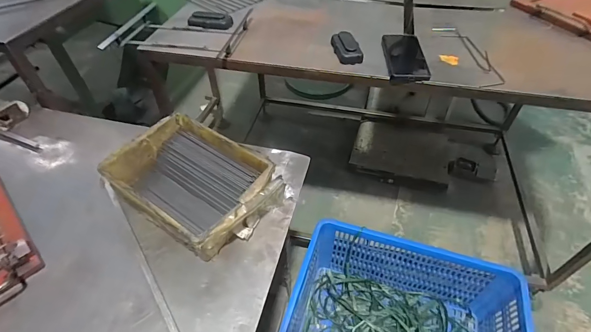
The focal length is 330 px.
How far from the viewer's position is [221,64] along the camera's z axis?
752mm

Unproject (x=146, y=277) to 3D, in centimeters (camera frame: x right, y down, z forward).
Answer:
(-22.0, 16.5, 49.5)

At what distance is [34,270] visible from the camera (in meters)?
0.499

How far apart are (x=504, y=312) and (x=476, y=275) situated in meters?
0.113

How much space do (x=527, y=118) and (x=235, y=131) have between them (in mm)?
1612

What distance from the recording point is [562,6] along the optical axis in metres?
0.852

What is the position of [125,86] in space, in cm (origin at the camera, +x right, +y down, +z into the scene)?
(-99.2, -46.4, 195.1)

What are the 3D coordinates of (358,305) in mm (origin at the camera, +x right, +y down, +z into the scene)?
(209, 466, 1114)

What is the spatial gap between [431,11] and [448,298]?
0.889 m

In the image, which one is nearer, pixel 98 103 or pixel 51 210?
pixel 51 210

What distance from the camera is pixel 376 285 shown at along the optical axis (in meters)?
1.185

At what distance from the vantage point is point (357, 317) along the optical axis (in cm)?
108.4

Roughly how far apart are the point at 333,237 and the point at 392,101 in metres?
0.907

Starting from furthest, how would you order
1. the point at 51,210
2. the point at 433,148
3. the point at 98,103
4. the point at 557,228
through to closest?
the point at 98,103 > the point at 433,148 > the point at 557,228 > the point at 51,210

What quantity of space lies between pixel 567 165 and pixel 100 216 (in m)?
1.916

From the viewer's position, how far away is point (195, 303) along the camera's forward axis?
46.7cm

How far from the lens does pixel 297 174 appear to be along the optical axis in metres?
0.633

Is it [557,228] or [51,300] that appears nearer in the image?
[51,300]

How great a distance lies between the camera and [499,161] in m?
1.523

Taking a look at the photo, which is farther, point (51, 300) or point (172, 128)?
point (172, 128)

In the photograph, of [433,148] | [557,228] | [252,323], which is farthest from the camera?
[433,148]

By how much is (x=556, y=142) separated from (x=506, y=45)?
1198 millimetres

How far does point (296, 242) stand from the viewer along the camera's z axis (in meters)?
1.205
